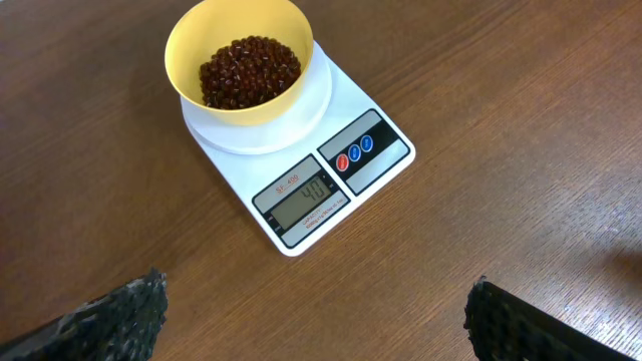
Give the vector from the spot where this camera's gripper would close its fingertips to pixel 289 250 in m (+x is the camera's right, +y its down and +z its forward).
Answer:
(-0.026, 0.024, 0.179)

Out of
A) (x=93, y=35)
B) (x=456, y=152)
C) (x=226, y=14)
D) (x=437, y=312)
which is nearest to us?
(x=437, y=312)

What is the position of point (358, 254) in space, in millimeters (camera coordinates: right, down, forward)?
(32, 64, 285)

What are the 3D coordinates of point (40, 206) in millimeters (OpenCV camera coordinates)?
(-273, 24, 313)

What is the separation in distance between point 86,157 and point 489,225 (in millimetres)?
395

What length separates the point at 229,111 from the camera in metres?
0.240

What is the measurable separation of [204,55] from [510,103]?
303mm

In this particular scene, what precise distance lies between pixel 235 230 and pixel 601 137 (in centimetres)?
36.0

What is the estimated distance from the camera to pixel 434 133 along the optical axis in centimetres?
32.0

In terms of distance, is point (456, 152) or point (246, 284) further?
point (456, 152)

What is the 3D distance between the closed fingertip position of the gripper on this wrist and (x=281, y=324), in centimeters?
19.7

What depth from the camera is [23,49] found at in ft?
1.243

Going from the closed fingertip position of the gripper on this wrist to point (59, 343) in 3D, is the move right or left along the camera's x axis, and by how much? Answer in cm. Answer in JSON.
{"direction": "left", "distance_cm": 4.7}

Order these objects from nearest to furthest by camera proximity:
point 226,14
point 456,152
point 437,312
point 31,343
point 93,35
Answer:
point 31,343, point 437,312, point 226,14, point 456,152, point 93,35

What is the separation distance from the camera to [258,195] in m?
0.285

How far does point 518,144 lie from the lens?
31.3cm

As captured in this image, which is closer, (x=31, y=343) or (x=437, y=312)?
(x=31, y=343)

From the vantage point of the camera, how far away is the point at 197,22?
278mm

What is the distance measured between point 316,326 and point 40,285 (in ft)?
0.817

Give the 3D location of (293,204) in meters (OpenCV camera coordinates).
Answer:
(-0.025, 0.020, 0.283)

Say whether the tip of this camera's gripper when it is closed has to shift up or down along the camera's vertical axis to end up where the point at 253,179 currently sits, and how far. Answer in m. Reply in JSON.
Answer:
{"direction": "up", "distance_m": 0.035}

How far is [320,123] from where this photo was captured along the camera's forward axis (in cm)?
30.2

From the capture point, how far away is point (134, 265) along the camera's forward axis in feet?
0.952

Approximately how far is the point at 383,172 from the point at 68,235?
29.9 centimetres

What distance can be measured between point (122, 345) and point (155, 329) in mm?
14

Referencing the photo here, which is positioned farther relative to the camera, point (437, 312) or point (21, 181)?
point (21, 181)

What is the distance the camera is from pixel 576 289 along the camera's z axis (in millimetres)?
269
